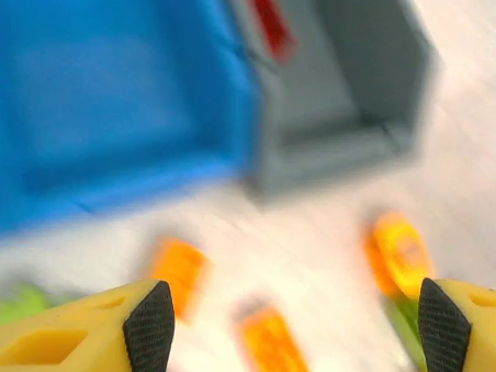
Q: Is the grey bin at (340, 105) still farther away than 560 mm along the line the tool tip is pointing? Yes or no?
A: No.
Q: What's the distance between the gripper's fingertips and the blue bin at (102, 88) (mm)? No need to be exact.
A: The fingertips are 310 mm from the blue bin at (102, 88).
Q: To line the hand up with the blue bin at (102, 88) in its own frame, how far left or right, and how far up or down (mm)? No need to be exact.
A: To center the blue bin at (102, 88) on the tool axis, the gripper moves 154 mm to the left and 43 mm down.
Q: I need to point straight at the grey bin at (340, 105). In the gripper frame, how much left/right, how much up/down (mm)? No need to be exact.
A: The in-plane displacement from the gripper axis to the grey bin at (340, 105) amounts to 48 mm to the right and 86 mm down.
